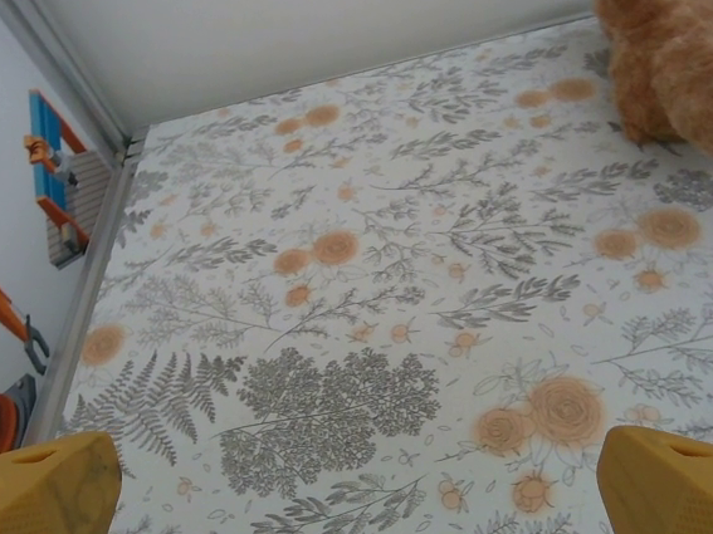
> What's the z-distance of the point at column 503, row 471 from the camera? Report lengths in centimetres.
Approximately 29.4 cm
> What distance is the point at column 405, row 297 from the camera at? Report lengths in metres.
Approximately 0.386 m
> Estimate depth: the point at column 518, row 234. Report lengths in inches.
Approximately 15.8 in
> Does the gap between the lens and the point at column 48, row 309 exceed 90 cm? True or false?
False
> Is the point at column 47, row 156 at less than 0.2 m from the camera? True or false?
False
